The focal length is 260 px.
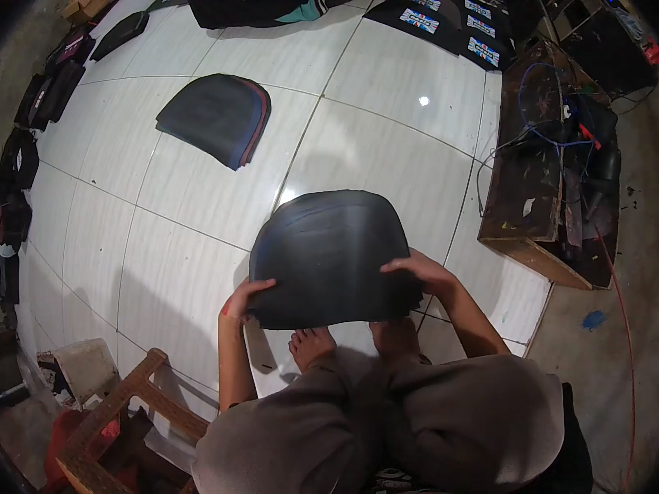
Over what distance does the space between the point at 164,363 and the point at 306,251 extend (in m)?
0.543

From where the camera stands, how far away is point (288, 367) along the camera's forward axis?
54.9cm

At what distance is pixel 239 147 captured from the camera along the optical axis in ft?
1.717

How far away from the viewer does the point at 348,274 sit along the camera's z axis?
1.564 feet

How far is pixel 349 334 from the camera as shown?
0.560 meters

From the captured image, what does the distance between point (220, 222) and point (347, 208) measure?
0.946 ft

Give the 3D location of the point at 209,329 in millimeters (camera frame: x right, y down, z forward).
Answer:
(-291, 200, 547)

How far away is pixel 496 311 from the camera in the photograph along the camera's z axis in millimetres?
541

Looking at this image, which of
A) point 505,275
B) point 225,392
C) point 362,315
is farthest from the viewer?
point 505,275

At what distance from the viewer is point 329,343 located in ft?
1.728

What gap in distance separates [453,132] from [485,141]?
100 mm

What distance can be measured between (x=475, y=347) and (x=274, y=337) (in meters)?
0.422

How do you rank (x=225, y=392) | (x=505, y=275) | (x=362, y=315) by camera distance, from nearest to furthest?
(x=225, y=392) → (x=362, y=315) → (x=505, y=275)

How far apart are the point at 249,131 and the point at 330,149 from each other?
0.192 metres

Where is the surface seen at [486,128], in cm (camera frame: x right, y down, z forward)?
(41.9, -32.1, 53.3)

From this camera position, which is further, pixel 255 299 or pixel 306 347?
pixel 306 347

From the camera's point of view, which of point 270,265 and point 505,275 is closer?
point 270,265

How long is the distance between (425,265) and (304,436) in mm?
337

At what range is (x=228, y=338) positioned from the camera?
0.421m

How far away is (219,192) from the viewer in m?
0.537

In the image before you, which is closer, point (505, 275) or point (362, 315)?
point (362, 315)

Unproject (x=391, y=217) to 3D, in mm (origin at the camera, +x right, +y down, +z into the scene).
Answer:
(118, -56, 472)

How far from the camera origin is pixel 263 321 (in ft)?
1.575
